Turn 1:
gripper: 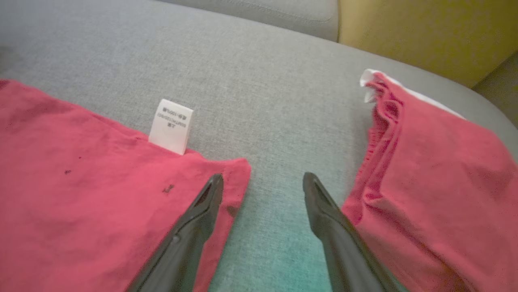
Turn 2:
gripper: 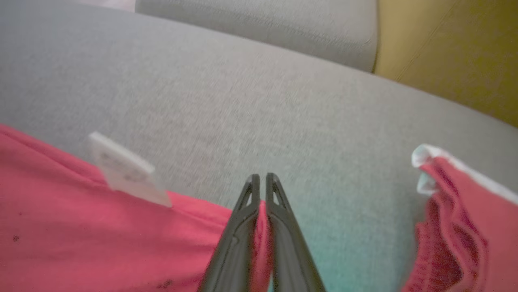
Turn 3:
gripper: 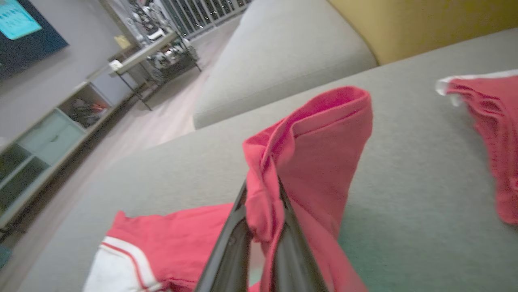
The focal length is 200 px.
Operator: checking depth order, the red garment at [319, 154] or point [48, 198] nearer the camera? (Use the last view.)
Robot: red garment at [319, 154]
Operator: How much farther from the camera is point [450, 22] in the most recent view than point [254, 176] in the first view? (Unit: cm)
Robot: 21
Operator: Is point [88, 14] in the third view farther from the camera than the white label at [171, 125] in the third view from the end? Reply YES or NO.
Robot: YES
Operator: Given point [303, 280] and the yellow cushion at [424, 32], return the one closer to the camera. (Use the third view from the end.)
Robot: point [303, 280]
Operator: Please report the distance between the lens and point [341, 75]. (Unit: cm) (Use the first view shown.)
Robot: 23
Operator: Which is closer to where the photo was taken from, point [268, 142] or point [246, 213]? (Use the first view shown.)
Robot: point [246, 213]
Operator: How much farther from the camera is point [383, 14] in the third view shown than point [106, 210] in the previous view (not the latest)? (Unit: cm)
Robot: 30
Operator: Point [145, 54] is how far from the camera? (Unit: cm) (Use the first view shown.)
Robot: 20
